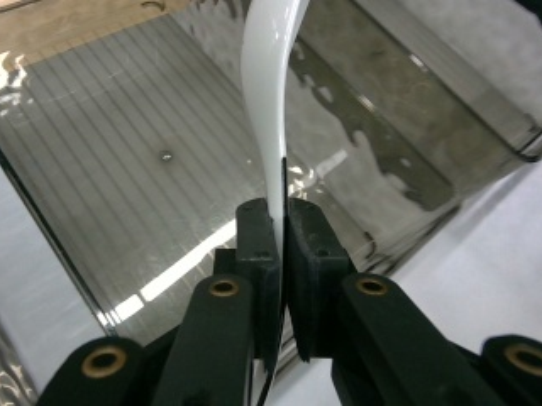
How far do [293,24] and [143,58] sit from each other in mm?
206

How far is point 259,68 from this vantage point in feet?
0.307

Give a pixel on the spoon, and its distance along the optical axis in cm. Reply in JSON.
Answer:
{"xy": [268, 83], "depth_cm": 9.3}

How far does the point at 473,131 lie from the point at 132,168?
0.194 metres

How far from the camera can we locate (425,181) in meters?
0.183

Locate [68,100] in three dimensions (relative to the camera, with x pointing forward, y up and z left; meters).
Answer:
(0.231, 0.067, 0.132)

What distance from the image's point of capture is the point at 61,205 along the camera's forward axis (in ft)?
0.660

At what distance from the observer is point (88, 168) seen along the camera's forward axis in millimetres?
215

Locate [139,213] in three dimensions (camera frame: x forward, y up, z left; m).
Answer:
(0.210, -0.006, 0.077)

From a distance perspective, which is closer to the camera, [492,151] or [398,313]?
[398,313]

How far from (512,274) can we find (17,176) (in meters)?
0.319

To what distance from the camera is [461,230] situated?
261mm

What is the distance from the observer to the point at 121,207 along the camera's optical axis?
0.210 meters

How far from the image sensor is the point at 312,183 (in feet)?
0.807

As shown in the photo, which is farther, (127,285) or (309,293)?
(127,285)

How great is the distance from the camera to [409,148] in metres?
0.180

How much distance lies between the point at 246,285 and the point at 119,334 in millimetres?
144
